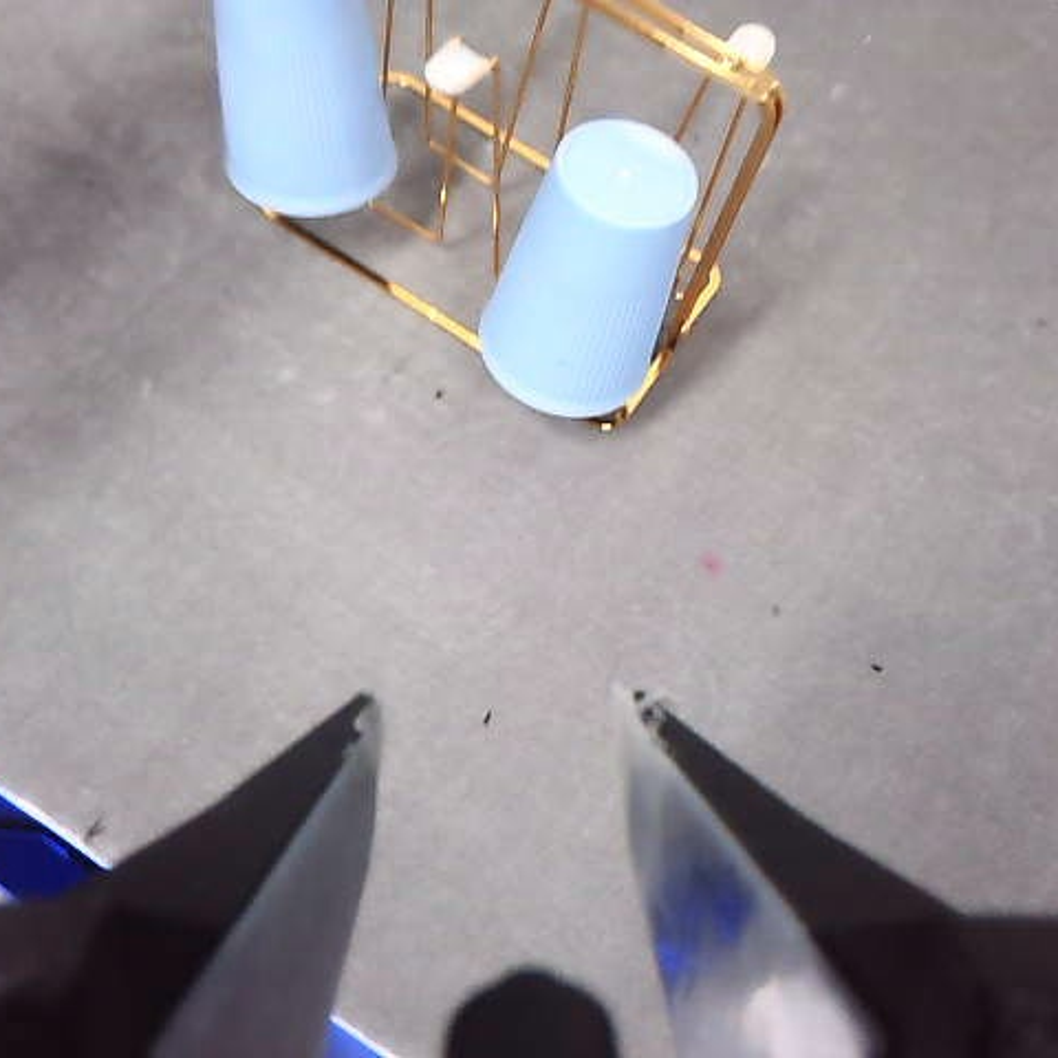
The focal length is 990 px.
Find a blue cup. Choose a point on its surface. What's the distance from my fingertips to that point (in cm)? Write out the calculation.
Where the fingertips would meet: at (516, 717), depth ≈ 13.4 cm
Blue cup: at (311, 153), depth ≈ 43.8 cm
Ahead = object depth - fingertip depth = 43.8 - 13.4 = 30.4 cm
Right of the fingertips ≈ -9.0 cm
Down from the fingertips ≈ -19.0 cm
Distance = sqrt(ahead^2 + right^2 + down^2) = sqrt(30.4^2 + (-9.0)^2 + (-19.0)^2) = 37.0 cm
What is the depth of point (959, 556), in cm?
49.8
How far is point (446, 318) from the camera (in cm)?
50.9
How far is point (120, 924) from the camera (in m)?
0.06
